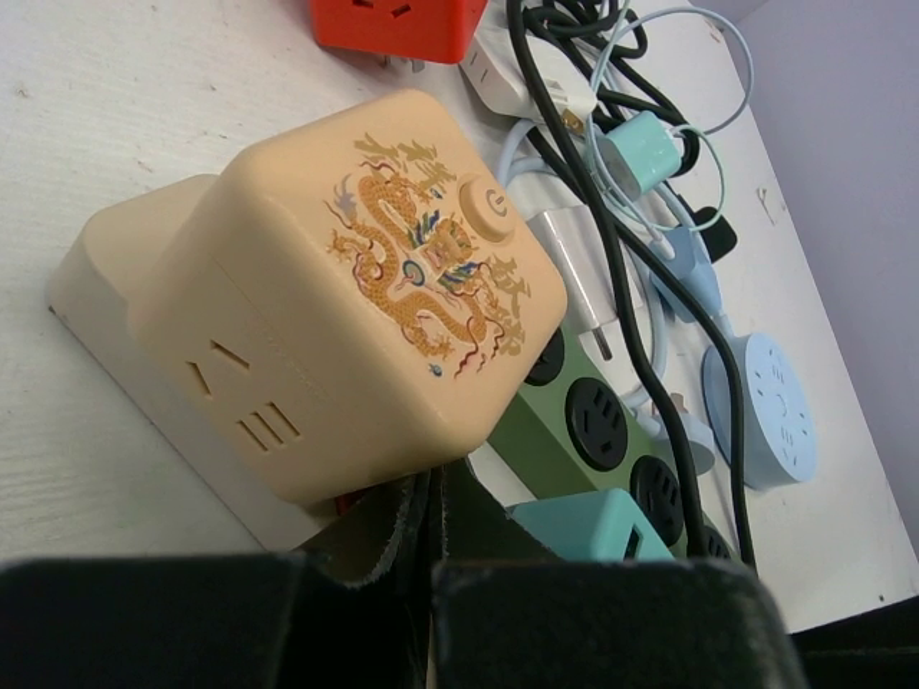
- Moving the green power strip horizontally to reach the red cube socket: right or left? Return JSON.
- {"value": "left"}
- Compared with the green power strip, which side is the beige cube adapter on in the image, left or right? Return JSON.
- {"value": "left"}
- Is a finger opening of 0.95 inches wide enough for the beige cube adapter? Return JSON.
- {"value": false}
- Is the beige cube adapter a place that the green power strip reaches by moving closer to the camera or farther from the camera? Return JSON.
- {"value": "closer"}
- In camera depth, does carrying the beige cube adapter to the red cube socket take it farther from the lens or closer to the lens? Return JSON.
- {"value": "farther"}
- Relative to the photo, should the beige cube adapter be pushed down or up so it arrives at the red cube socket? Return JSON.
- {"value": "up"}
